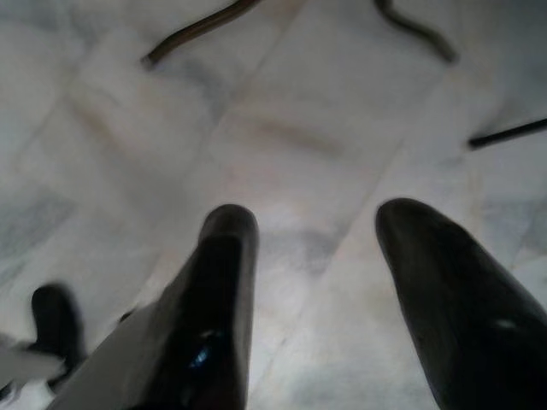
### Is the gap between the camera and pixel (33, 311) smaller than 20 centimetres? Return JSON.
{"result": false}

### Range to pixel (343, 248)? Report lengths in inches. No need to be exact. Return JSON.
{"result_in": 26}

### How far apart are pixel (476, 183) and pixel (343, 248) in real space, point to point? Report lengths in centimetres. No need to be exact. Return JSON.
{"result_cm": 33}

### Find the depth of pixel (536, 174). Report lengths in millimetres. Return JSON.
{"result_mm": 758}

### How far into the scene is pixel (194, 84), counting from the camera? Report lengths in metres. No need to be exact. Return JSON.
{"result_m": 0.66}

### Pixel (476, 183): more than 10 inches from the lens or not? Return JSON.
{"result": true}

